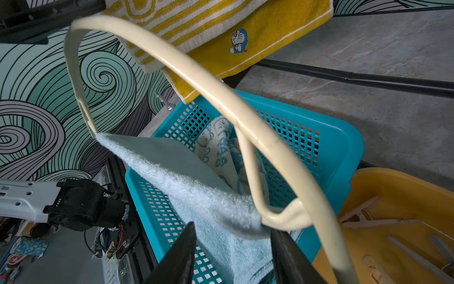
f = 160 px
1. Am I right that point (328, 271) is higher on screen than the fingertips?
no
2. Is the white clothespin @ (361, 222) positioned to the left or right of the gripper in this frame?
right
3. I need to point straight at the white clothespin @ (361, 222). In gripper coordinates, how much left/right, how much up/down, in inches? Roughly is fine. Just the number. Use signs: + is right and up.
[7, -4]
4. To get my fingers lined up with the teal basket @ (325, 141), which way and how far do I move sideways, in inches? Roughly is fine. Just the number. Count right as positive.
5
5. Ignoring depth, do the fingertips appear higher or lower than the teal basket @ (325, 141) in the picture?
lower
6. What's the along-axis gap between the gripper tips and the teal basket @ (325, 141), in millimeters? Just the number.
128
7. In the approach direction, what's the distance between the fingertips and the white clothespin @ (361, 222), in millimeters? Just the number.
80
